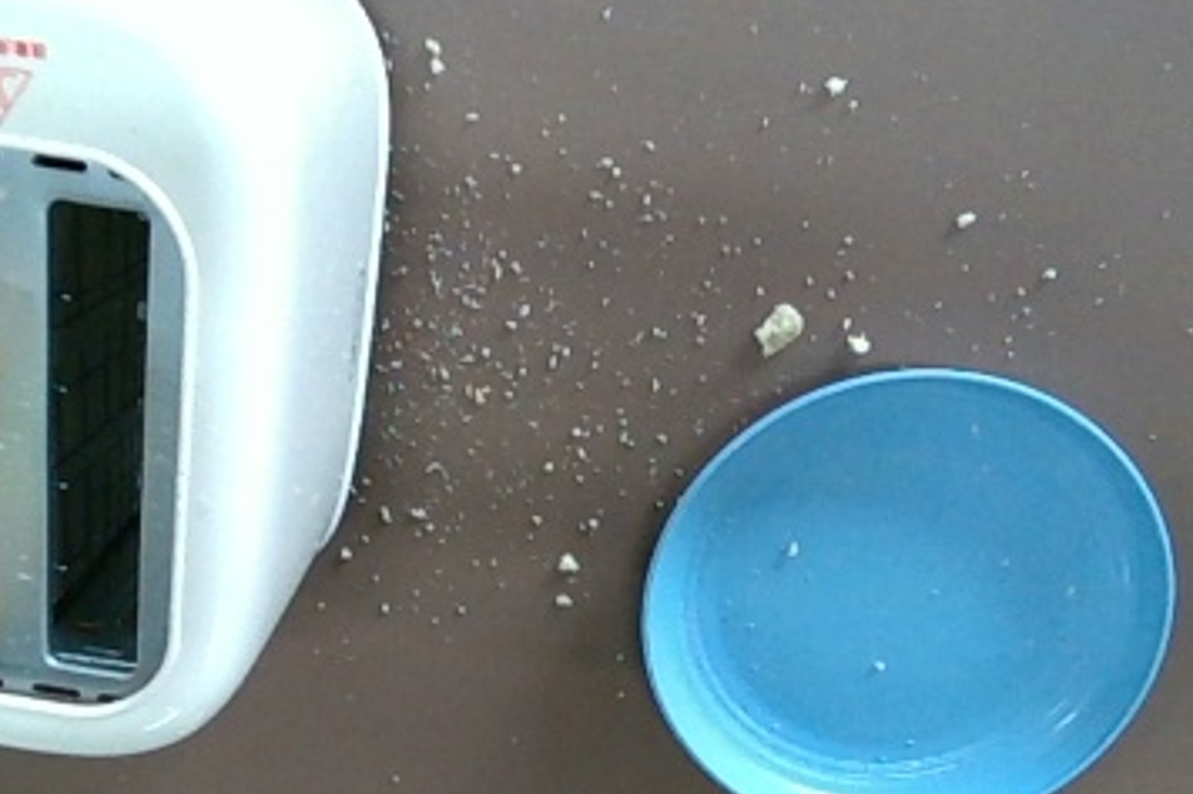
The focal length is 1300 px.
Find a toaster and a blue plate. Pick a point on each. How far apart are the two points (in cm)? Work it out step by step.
Toaster: at (145, 85), depth ≈ 29.8 cm
Blue plate: at (909, 591), depth ≈ 50.5 cm
Gap in the image plane ≈ 27.1 cm
Depth gap = 50.5 − 29.8 = 20.7 cm
Total distance = √(gap in the image plane² + depth gap²) = √(27.1² + 20.7²) = 34.1 cm
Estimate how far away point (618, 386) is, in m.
0.486
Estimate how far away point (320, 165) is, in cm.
34.4
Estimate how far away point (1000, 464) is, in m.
0.479
